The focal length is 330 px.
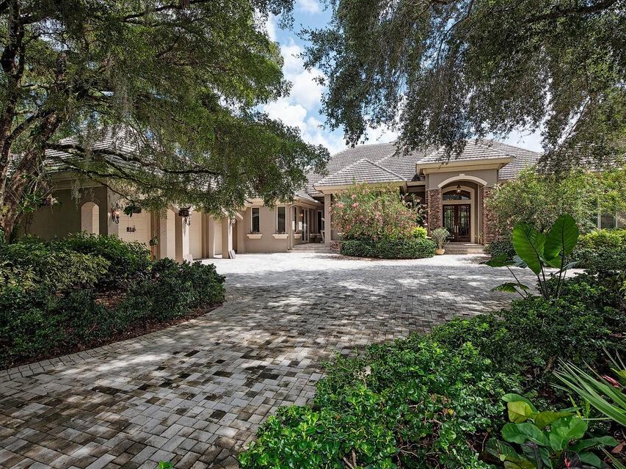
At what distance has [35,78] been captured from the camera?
6.01 meters

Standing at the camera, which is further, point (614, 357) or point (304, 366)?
point (304, 366)

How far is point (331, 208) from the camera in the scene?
750 inches

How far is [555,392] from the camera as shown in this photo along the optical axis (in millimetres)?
2257

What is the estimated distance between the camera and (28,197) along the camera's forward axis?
6.41 meters

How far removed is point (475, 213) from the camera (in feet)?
66.8

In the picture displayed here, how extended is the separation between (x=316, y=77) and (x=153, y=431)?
7021 millimetres

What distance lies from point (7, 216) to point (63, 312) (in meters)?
2.98

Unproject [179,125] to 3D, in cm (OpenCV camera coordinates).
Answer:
(-238, -194, 578)

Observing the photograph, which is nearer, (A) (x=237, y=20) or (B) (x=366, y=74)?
(A) (x=237, y=20)

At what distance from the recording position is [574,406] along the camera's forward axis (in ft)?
6.01

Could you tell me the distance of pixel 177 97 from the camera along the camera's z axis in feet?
16.7

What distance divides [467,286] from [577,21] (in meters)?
6.04

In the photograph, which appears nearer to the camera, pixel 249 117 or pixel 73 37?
pixel 73 37

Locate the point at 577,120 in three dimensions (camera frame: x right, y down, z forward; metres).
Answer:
(6.53, -2.80, 8.26)

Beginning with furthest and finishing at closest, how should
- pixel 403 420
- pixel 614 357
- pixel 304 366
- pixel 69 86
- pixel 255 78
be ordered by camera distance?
pixel 255 78 > pixel 69 86 > pixel 304 366 > pixel 614 357 > pixel 403 420

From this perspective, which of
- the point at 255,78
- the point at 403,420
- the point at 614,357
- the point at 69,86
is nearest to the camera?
the point at 403,420

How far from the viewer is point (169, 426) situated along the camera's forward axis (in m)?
2.73

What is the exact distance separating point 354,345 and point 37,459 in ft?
11.4

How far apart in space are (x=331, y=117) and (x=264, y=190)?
2313 millimetres

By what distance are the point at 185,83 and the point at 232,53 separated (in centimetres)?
86

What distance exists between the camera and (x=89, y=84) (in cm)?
481

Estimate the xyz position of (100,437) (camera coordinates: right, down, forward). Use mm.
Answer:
(-1703, 1626, 2566)
